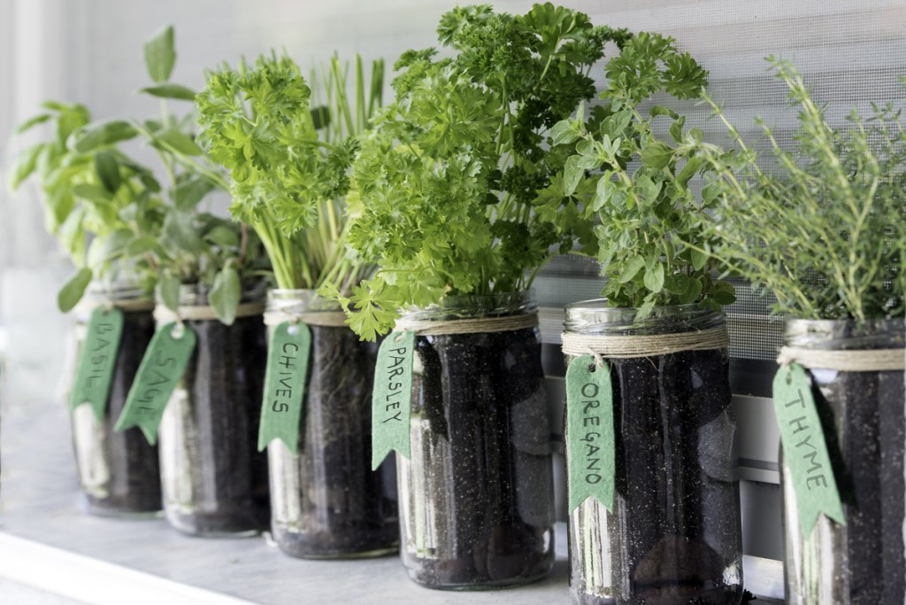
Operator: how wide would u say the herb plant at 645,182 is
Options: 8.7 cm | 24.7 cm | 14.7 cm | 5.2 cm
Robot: 8.7 cm
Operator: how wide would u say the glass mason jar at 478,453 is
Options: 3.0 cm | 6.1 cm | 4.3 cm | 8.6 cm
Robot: 8.6 cm
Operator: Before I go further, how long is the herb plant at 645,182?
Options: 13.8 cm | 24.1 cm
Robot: 13.8 cm
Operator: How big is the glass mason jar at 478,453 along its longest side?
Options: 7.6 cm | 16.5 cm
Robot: 16.5 cm
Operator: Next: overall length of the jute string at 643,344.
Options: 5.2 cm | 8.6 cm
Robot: 8.6 cm
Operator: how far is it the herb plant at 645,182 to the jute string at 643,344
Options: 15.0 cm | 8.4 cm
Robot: 8.4 cm
